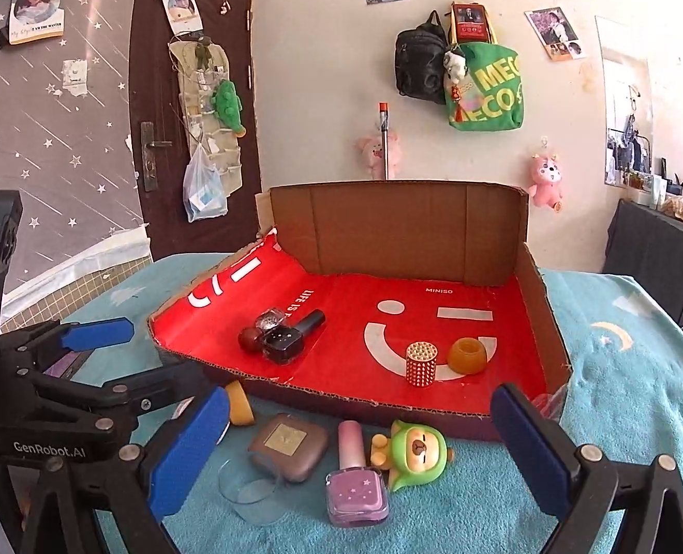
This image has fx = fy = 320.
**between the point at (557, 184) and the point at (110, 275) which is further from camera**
The point at (557, 184).

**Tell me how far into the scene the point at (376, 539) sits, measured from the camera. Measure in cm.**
~13.4 cm.

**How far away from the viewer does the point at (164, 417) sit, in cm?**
~23.2 cm.

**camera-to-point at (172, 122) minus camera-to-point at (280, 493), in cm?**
~83.7 cm.

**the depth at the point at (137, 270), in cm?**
~90.0 cm.

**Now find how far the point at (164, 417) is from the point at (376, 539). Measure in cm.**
~20.5 cm.

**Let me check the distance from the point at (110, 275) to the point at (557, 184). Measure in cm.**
~172.0 cm.

